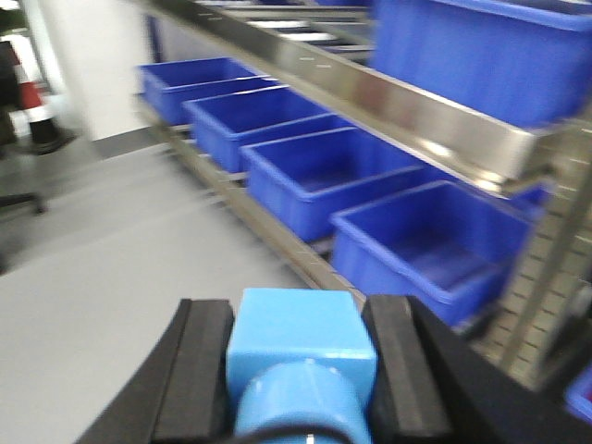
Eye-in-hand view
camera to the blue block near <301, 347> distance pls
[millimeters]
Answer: roughly 97mm
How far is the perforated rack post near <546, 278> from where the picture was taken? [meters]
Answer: roughly 0.818m
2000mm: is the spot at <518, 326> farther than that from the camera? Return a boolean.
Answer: false
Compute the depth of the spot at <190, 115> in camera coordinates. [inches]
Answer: roughly 67.8in
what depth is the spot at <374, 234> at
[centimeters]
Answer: roughly 126.9cm
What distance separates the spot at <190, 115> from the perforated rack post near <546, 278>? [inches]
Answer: roughly 51.9in
